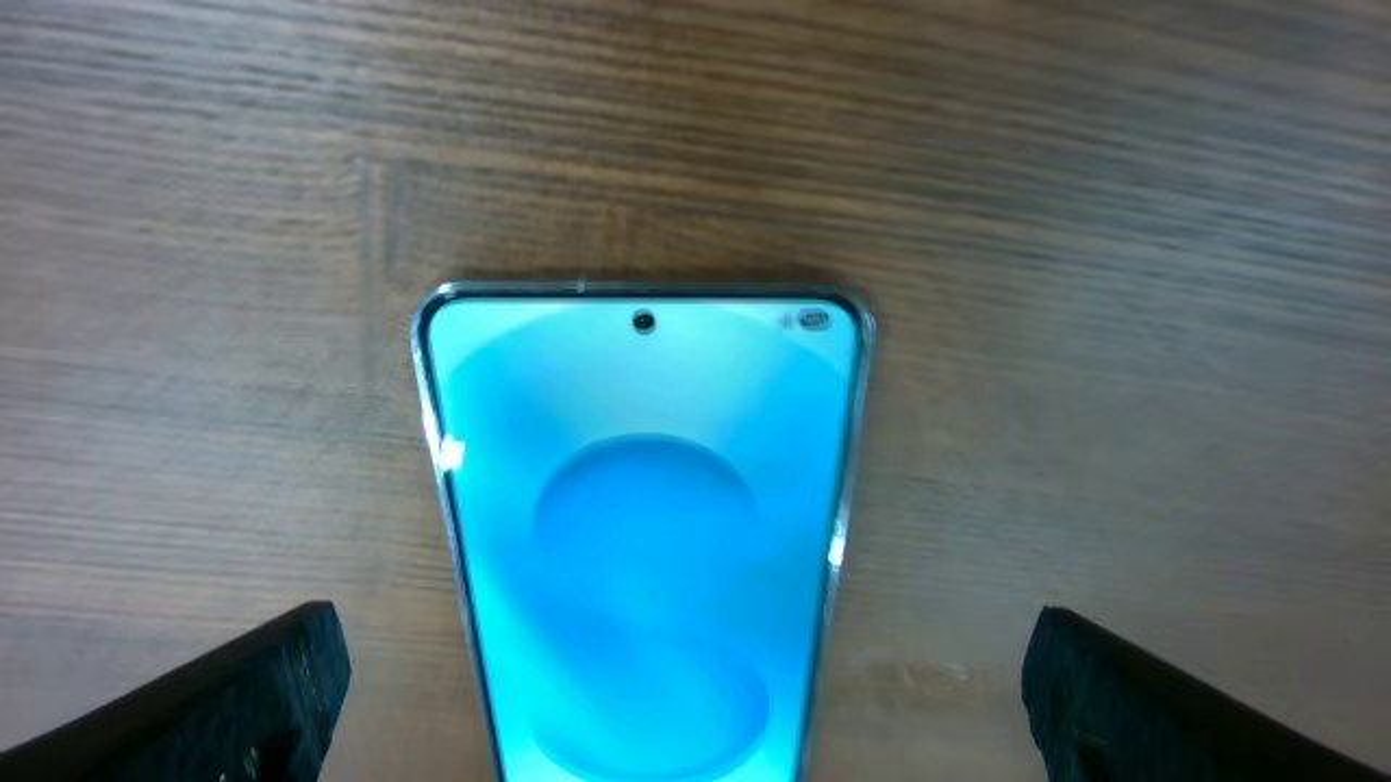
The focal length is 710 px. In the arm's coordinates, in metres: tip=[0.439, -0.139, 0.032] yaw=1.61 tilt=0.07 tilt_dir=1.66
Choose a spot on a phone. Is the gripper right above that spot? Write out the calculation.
Phone: pixel (644, 409)
Where the gripper would land: (677, 493)
Gap right in the image ≈ -0.006 m
Gap up in the image ≈ 0.017 m
Image right, in the arm's axes = (cos(yaw), sin(yaw)) = (cos(1.61), sin(1.61)) = (-0.039, 0.999)
Image up, in the arm's axes = (-sin(yaw), cos(yaw)) = (-0.999, -0.039)
Move = gap right · image right + gap up · image up = -0.006 · (-0.039, 0.999) + 0.017 · (-0.999, -0.039) = (-0.017, -0.007) m
New position = tip + move = (0.439, -0.139) + (-0.017, -0.007) = (0.422, -0.146) m
Distance to move = √((-0.017)² + (-0.007)²) = 0.018 m
Lined up (within 0.02 m)? 0.018 < 0.02, so yes
